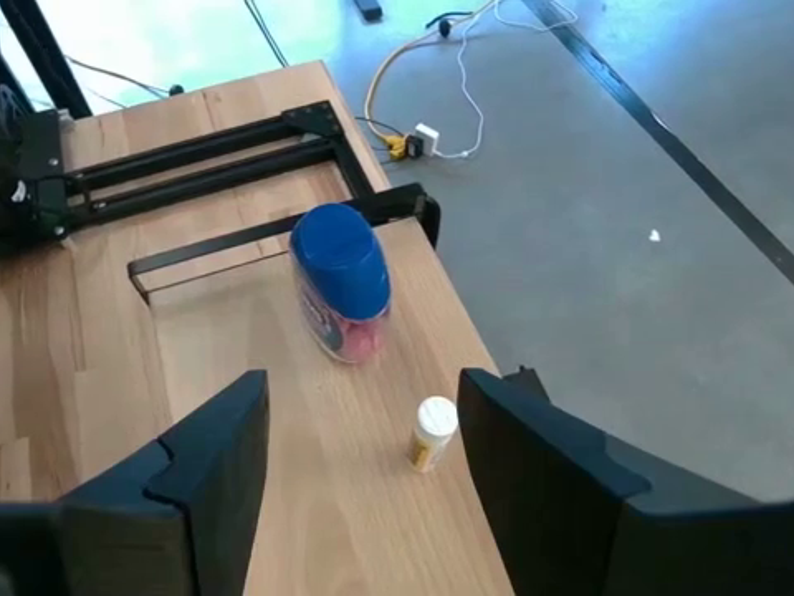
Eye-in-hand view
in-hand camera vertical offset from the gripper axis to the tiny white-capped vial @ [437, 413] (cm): down: 7.5
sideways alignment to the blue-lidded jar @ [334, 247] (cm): left: 0.4
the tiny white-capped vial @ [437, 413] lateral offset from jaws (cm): right: 4.0
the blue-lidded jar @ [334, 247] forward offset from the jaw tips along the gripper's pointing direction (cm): 16.1
